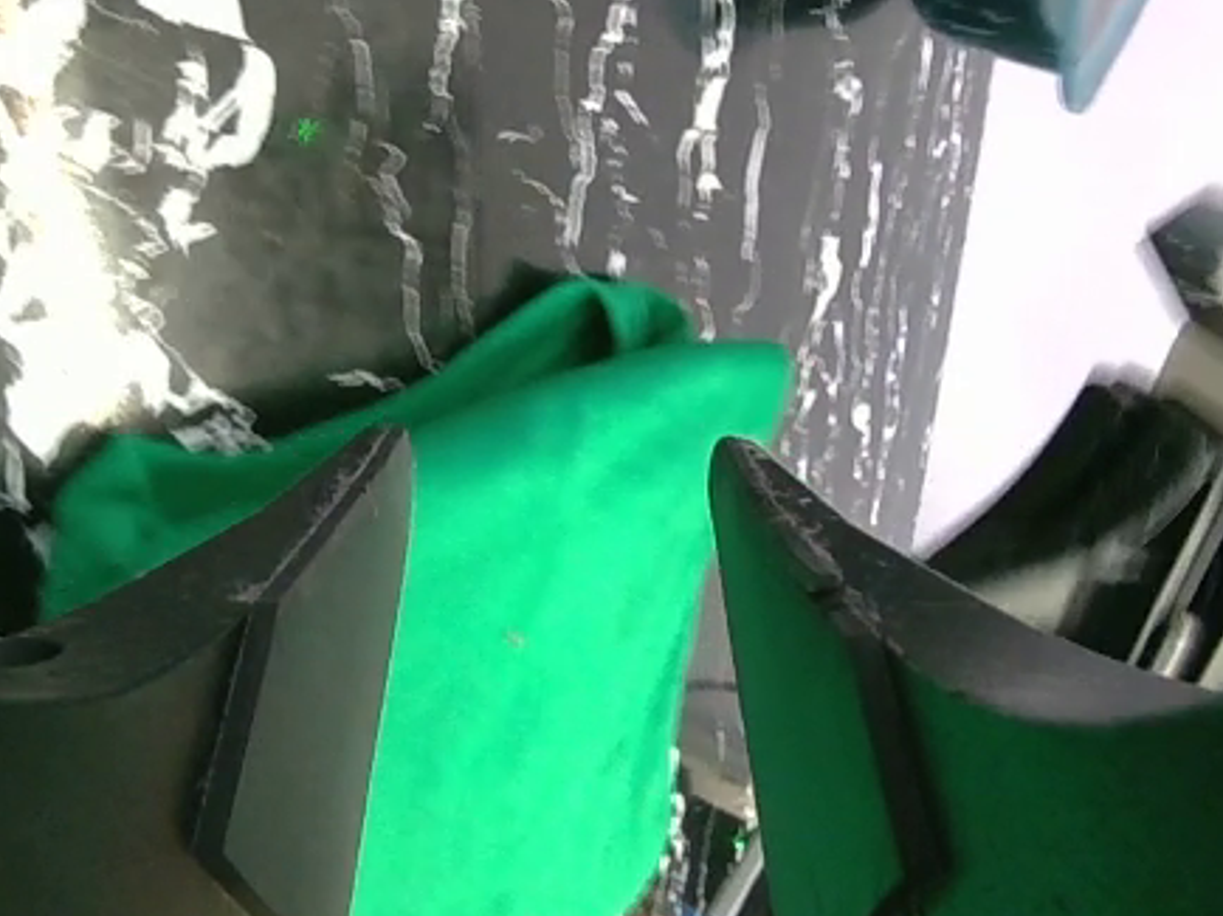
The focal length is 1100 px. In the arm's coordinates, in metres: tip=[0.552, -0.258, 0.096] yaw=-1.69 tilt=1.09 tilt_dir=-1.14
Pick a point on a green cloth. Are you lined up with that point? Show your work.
Green cloth: pixel (517, 832)
Going straight down, the gripper lands at: (179, 329)
Error right in the picture ~ 0.061 m
Error up in the picture ~ -0.153 m
Picture right, in the arm's axes = (cos(yaw), sin(yaw)) = (cos(-1.69), sin(-1.69)) = (-0.119, -0.993)
Picture up, in the arm's axes = (-sin(yaw), cos(yaw)) = (0.993, -0.119)
Move = error right * picture right + error up * picture up = 0.061 * (-0.119, -0.993) + (-0.153) * (0.993, -0.119) = (-0.159, -0.042) m
Goal = tip + move = (0.552, -0.258) + (-0.159, -0.042) = (0.393, -0.300) m
Length of the move = sqrt((-0.159)**2 + (-0.042)**2) = 0.164 m
Lined up (within 0.02 m)? 0.164 >= 0.02, so no
